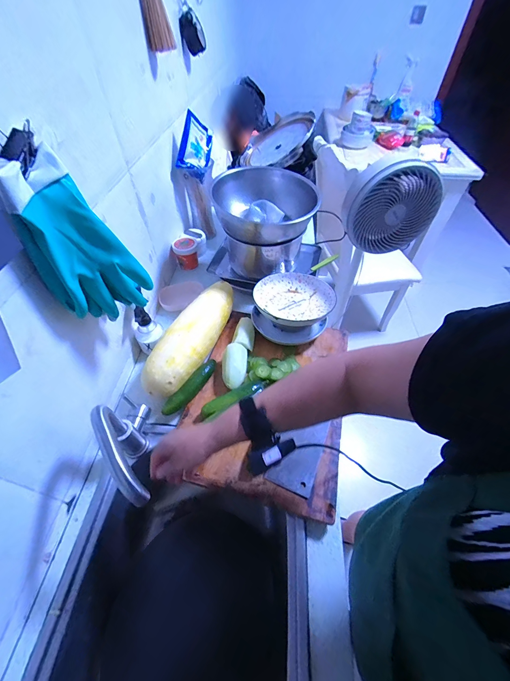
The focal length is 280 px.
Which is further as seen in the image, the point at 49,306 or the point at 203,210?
the point at 203,210

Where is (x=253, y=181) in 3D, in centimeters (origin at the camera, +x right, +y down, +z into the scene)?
(-0.5, -45.0, 80.2)

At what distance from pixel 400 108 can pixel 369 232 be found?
177.1 cm

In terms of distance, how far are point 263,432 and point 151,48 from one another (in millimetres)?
915

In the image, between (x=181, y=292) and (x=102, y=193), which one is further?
(x=181, y=292)

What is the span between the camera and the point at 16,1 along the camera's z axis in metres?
0.347

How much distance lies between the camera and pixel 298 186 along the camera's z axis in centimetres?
79.6

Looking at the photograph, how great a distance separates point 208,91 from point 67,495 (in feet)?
5.845

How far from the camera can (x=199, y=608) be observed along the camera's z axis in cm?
49.8

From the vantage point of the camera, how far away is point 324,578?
0.449m

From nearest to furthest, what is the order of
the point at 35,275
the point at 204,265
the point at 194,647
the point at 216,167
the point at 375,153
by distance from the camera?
the point at 35,275 → the point at 194,647 → the point at 204,265 → the point at 216,167 → the point at 375,153

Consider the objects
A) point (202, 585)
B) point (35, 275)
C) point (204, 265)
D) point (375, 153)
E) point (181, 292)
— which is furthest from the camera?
point (375, 153)

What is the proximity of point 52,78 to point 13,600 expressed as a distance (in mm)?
744

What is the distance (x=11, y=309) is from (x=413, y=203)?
953 millimetres

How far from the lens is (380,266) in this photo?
1577 mm

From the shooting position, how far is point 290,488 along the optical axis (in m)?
0.500

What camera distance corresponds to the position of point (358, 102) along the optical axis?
207.6cm

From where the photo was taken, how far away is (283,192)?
803 mm

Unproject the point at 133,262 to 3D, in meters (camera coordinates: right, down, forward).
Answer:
(-0.193, -0.123, 0.450)

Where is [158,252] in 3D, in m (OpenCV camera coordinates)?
(-0.275, -0.250, 0.809)

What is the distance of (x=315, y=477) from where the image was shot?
506 millimetres

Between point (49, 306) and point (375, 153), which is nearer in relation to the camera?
point (49, 306)

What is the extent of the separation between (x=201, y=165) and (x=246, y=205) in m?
0.239
